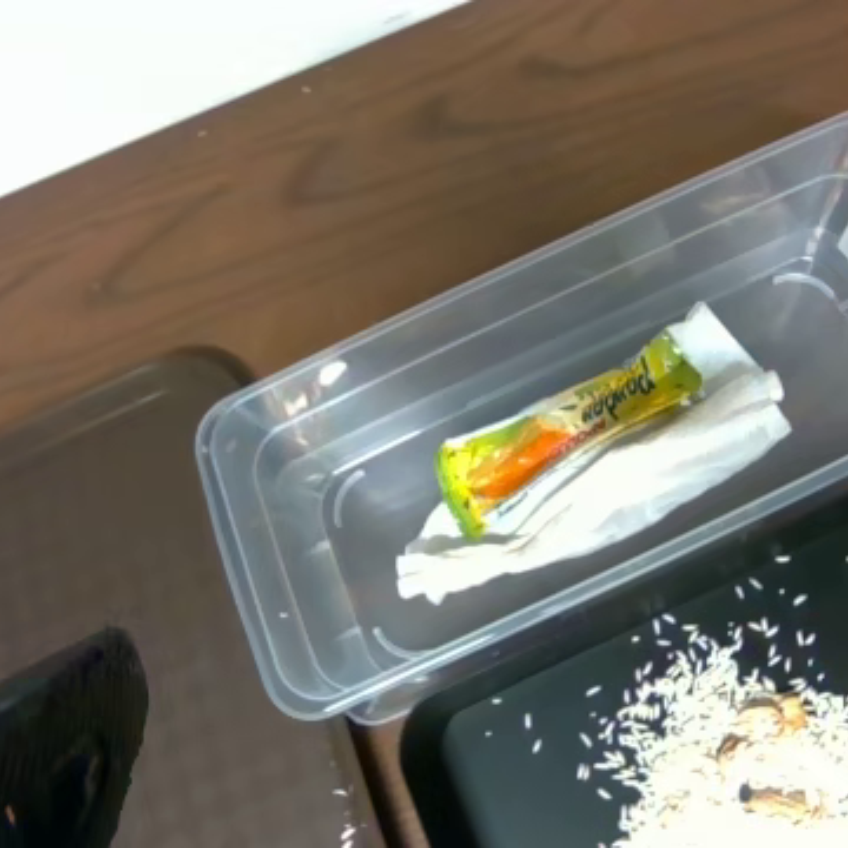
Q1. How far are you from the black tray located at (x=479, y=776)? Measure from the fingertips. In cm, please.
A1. 27.9 cm in a straight line.

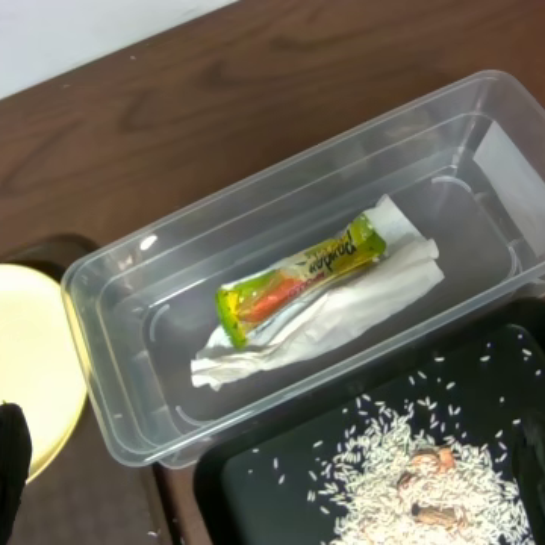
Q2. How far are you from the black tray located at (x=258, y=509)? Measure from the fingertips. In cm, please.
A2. 27.8 cm in a straight line.

